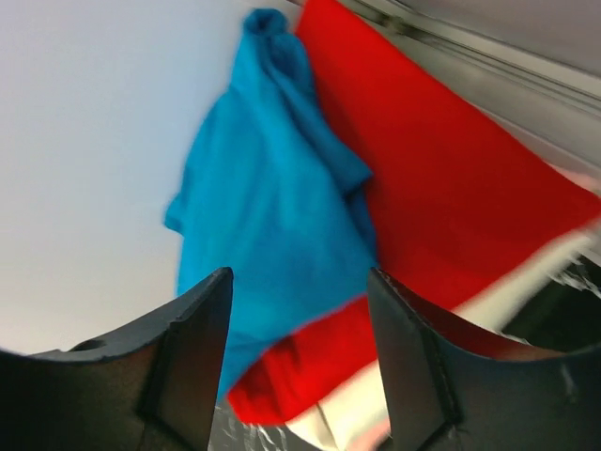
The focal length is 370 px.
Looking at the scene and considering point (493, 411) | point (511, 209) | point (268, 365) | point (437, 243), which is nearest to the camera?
point (493, 411)

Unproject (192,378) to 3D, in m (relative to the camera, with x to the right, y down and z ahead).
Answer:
(-0.029, 0.039, 0.097)

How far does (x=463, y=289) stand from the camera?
0.17 meters

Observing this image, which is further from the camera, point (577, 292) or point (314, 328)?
point (314, 328)

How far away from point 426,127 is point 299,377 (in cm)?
15.9

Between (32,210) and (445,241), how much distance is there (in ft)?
0.96

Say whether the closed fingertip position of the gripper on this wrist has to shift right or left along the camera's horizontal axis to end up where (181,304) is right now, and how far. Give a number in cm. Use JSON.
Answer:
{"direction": "left", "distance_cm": 3.3}

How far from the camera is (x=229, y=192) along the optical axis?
23.4cm

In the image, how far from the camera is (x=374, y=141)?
0.20 m

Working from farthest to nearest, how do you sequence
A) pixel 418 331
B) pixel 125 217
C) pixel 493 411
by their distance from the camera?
pixel 125 217
pixel 418 331
pixel 493 411

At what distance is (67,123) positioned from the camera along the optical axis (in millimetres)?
254

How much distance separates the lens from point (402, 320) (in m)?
0.10

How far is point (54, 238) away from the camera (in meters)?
0.30

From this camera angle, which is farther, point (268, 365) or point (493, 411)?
point (268, 365)

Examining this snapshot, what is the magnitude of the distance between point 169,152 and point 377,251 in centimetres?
20.5

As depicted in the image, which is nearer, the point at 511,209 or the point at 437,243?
the point at 511,209

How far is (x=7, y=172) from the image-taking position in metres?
0.25

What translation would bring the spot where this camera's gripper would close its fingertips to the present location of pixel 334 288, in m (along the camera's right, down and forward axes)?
(0.017, 0.010, 0.036)

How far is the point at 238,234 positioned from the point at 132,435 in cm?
15.3

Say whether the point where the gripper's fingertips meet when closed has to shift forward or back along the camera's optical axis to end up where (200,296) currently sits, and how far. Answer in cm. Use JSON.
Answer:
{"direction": "back", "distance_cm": 3.9}

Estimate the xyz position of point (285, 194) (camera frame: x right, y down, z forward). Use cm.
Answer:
(-1.0, -1.9, 19.9)

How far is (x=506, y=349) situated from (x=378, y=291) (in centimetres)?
6.6

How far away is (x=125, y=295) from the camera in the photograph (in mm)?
382

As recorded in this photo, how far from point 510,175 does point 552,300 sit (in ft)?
0.27

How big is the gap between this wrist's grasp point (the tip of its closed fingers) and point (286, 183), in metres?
0.07

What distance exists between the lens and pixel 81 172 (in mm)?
279

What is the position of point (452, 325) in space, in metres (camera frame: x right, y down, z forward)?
(0.035, 0.023, 0.087)
